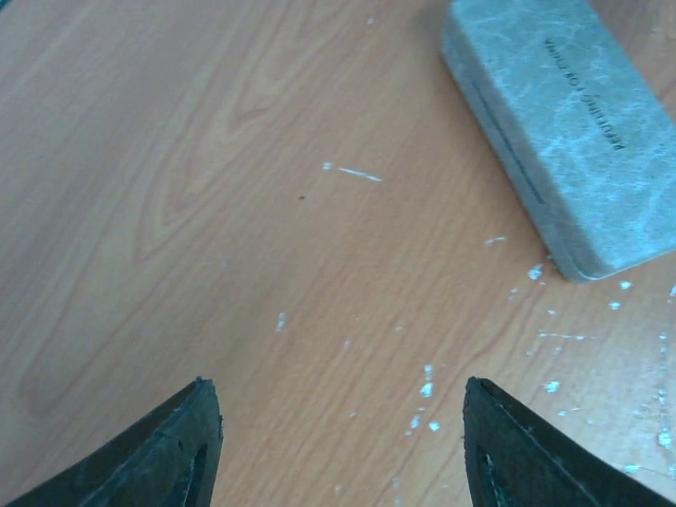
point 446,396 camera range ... 7.8 in
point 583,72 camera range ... 7.8 in
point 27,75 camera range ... 10.4 in
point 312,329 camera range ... 8.3 in
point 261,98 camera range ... 9.8 in
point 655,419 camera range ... 7.5 in
